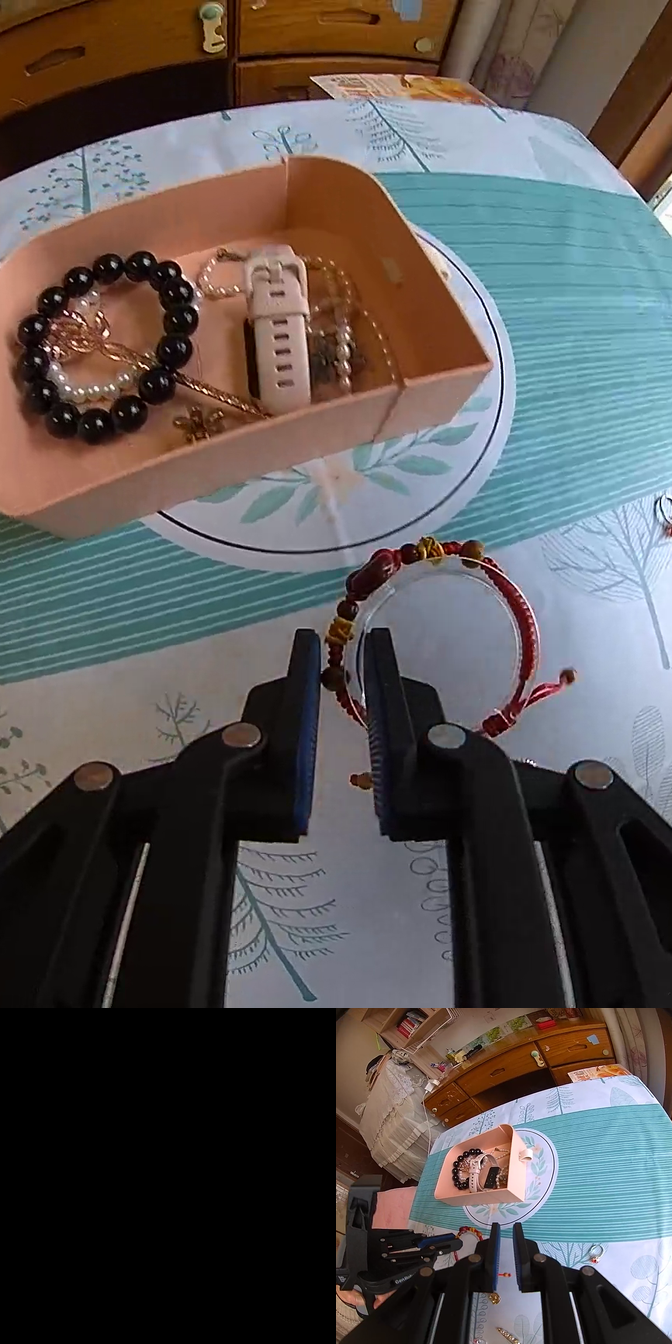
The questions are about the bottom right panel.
Question: Estimate the distance between the camera and the desk at pixel (621,1176).
Answer: 171 millimetres

Question: Quick one: depth of the surface at (444,1106)?
Answer: 943 millimetres

Question: Going by depth from the camera, is the surface at (459,1278) the nearer one relative to the surface at (533,1058)?
Answer: Yes

